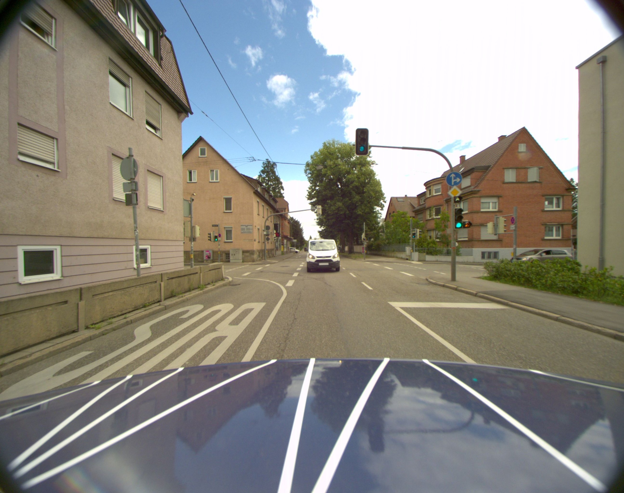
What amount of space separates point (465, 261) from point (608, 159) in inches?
564

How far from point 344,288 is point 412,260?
15977 mm

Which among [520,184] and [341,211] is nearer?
[520,184]

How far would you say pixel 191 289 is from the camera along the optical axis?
7.69 meters

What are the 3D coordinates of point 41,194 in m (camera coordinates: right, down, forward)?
(-6.05, -1.21, 4.88)

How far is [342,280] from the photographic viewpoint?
10.3m

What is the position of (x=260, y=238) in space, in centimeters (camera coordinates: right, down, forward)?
(-589, -113, 2458)

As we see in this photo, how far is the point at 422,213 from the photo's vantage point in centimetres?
3263

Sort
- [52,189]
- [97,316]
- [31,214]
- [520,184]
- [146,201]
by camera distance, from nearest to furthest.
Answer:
[97,316] → [31,214] → [52,189] → [146,201] → [520,184]

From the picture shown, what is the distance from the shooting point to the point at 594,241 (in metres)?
9.36

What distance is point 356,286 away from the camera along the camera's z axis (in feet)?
29.3

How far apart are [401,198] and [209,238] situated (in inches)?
1767

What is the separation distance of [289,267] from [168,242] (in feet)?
30.6

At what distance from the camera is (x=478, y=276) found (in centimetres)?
1127

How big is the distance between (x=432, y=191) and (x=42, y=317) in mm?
32006

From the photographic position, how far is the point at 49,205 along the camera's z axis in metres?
5.06

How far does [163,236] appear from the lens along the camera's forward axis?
8.84 metres

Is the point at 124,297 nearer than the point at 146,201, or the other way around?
the point at 124,297

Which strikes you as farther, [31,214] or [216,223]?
[216,223]

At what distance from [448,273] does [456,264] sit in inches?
325

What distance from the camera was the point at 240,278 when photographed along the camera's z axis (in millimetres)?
12140

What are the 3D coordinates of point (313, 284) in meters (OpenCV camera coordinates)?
(0.01, 1.52, 9.26)

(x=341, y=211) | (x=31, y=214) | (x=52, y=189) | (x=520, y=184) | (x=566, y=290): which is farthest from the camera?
(x=341, y=211)
